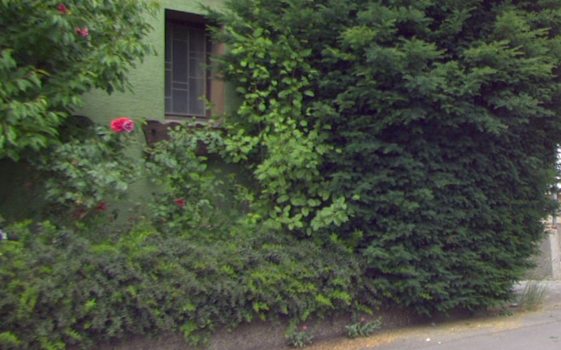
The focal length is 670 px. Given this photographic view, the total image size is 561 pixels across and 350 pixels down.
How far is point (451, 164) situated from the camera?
6640mm

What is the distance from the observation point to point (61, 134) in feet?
21.8

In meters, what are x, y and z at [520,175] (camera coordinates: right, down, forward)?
(2.61, 0.00, 6.97)

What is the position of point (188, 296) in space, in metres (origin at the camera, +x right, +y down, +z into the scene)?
(-0.75, 0.97, 5.65)

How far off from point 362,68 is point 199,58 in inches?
148

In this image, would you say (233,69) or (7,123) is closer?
(7,123)

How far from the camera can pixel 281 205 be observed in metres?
6.53

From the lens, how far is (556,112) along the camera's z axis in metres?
6.81

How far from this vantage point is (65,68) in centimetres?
653

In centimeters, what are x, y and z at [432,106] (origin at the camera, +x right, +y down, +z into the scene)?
(146, -63, 625)

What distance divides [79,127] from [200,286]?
6.49 ft

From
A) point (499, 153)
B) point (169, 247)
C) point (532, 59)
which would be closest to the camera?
point (169, 247)

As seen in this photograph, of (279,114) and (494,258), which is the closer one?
(279,114)

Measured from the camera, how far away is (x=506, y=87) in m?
6.37

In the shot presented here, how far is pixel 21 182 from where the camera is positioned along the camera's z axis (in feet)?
19.9

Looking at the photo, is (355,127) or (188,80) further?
(188,80)

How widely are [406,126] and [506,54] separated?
123 centimetres

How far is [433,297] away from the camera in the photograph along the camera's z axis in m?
7.09

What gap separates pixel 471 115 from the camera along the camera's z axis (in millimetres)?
6270

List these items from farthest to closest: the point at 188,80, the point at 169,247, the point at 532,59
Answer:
the point at 188,80
the point at 532,59
the point at 169,247

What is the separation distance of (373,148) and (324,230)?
0.94 metres

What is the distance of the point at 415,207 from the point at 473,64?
58.0 inches

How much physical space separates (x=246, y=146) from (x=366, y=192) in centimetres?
123
